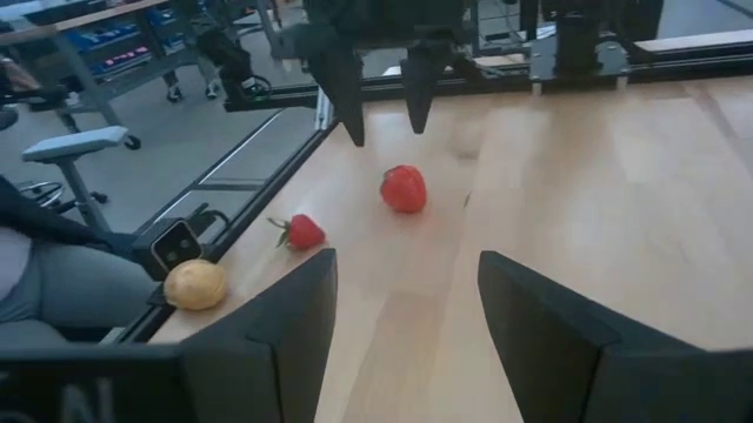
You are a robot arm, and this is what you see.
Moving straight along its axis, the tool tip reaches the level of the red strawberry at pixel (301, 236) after 236 mm.
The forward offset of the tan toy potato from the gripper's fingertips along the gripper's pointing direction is 177 mm.
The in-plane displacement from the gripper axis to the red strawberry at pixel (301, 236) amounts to 81 mm left and 96 mm down.
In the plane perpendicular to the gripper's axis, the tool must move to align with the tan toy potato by 161 mm left and 115 mm down.
